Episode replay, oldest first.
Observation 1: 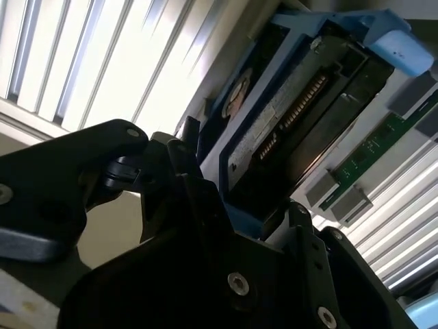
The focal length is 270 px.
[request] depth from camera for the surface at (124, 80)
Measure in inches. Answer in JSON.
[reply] {"estimate_in": 9.3}
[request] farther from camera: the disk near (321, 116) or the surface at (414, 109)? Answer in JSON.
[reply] {"estimate": "surface at (414, 109)"}
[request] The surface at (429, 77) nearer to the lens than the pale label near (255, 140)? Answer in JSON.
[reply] {"estimate": false}
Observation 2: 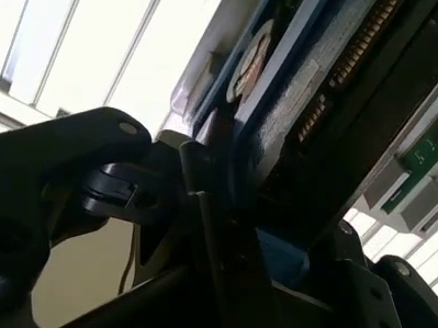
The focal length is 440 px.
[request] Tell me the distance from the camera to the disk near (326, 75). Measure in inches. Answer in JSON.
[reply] {"estimate_in": 4.1}
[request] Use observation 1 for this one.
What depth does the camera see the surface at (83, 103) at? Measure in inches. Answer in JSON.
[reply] {"estimate_in": 9.8}
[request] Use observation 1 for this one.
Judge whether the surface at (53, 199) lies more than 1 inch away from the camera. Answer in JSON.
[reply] {"estimate": true}
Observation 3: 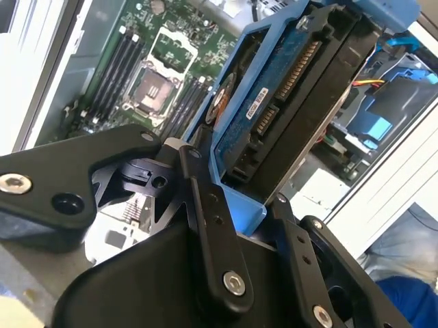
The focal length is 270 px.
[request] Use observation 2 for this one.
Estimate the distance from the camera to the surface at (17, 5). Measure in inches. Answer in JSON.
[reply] {"estimate_in": 10.6}
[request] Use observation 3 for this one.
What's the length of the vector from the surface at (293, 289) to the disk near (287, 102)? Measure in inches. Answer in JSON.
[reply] {"estimate_in": 2.8}
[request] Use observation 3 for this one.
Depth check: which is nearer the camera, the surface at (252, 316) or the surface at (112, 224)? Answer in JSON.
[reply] {"estimate": "surface at (252, 316)"}
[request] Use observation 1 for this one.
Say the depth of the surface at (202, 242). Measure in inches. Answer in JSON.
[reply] {"estimate_in": 2.8}
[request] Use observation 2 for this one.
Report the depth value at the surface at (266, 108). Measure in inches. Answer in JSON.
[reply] {"estimate_in": 5.3}
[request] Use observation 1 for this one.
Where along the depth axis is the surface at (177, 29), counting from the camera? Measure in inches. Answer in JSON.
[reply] {"estimate_in": 8.4}
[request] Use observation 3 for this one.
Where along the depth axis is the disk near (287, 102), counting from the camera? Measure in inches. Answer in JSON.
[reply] {"estimate_in": 4.4}
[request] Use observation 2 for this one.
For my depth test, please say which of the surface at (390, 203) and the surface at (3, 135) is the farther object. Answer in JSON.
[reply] {"estimate": "surface at (390, 203)"}
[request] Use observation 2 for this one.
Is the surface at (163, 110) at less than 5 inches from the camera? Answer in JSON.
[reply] {"estimate": false}
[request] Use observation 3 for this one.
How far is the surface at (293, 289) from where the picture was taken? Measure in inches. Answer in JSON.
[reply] {"estimate_in": 3.0}
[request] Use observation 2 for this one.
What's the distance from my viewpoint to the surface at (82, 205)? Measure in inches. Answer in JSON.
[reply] {"estimate_in": 4.1}
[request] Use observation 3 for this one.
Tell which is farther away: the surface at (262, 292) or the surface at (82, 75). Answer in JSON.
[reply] {"estimate": "surface at (82, 75)"}
